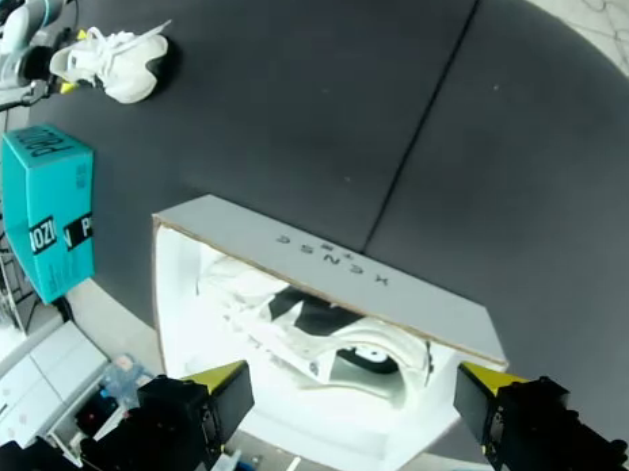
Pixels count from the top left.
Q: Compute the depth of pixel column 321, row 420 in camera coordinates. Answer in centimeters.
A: 39.9
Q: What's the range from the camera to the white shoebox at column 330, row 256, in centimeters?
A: 28.9
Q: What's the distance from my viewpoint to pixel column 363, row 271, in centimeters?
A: 28.1
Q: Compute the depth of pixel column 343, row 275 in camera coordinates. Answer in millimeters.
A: 261
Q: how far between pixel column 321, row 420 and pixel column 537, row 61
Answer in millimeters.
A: 582
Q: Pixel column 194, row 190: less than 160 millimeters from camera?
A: no
